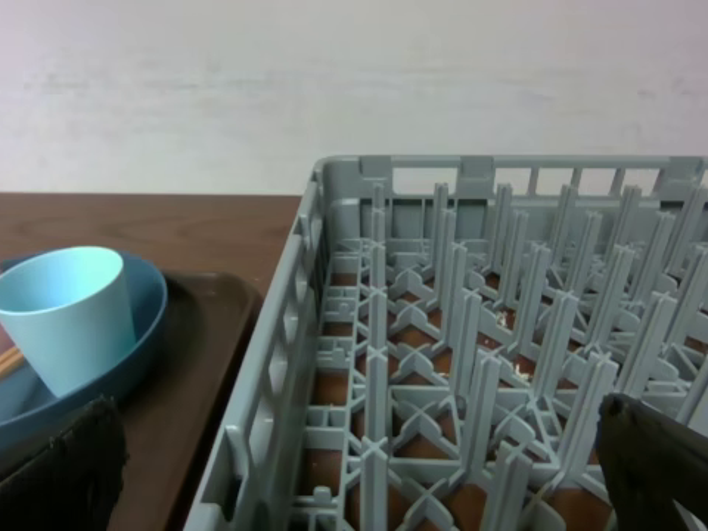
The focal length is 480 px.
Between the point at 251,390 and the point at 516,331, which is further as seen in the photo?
the point at 516,331

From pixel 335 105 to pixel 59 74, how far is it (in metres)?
0.333

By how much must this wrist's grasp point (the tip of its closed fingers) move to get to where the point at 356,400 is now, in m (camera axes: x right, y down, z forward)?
(0.003, 0.054, 0.219)

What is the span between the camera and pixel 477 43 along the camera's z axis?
0.518m

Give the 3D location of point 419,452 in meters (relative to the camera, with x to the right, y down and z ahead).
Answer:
(0.039, 0.112, 0.287)

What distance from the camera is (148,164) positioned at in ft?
2.018

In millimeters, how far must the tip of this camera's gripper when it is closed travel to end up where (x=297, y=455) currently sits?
193

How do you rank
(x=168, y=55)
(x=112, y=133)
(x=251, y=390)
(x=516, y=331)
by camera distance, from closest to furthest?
(x=251, y=390) < (x=516, y=331) < (x=168, y=55) < (x=112, y=133)

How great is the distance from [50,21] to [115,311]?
1.440 feet

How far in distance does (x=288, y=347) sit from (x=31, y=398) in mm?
195

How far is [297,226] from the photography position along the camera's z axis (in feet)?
1.084

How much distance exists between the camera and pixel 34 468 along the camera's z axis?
0.071 m

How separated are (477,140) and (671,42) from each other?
0.221 m

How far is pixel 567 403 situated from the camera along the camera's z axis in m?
0.313

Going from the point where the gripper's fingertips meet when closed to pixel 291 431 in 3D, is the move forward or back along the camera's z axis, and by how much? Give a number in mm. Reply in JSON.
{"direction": "forward", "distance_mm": 164}

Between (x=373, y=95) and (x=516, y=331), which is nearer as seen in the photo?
(x=516, y=331)

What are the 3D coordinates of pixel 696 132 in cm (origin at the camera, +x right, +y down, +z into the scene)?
(39.5, -15.4, 54.9)

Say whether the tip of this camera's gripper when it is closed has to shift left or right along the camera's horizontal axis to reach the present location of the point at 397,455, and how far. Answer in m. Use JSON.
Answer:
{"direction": "right", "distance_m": 0.027}

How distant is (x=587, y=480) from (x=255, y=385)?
0.196m

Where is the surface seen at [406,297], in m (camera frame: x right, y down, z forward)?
(0.047, 0.028, 0.431)

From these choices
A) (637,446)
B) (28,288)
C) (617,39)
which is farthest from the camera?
(617,39)

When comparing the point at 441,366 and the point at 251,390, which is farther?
the point at 441,366

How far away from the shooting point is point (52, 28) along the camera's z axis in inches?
21.20

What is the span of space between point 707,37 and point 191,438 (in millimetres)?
623

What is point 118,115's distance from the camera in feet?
1.921

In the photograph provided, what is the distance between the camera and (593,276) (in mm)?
410

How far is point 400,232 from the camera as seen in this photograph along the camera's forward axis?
48.5cm
